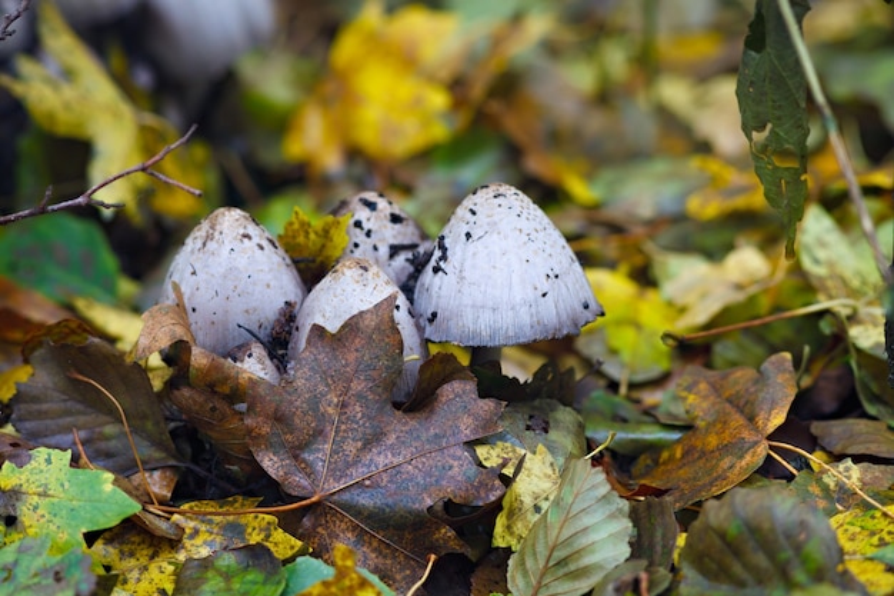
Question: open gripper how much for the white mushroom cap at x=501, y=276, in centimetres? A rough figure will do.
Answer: 5 centimetres

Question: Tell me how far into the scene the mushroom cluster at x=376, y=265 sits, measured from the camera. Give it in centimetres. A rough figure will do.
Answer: 40 centimetres

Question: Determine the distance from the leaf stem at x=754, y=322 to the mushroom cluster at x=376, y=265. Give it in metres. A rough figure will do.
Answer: 0.13 metres

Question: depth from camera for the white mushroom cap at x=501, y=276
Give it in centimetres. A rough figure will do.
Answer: 38 centimetres

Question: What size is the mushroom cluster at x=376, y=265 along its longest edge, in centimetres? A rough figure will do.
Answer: 12 centimetres

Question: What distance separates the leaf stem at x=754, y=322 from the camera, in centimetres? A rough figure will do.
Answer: 45 centimetres

